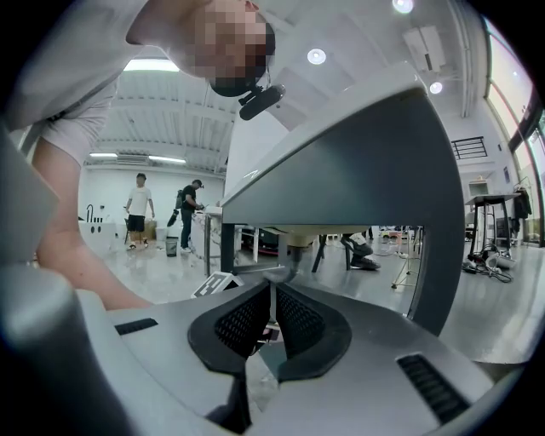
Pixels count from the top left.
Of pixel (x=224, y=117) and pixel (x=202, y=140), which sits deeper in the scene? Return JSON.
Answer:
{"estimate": "pixel (x=202, y=140)"}
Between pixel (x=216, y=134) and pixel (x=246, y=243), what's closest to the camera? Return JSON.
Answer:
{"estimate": "pixel (x=246, y=243)"}
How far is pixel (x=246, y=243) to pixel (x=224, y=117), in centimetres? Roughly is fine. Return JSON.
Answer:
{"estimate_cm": 232}
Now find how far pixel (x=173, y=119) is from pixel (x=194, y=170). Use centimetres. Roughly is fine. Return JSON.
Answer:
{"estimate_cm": 207}
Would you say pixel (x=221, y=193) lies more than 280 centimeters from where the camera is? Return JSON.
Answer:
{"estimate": true}
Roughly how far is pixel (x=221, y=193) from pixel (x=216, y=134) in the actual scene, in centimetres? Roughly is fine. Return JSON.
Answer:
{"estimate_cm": 195}
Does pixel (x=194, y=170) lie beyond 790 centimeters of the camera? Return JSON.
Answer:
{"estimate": false}
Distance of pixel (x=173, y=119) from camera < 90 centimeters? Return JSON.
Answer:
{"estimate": false}
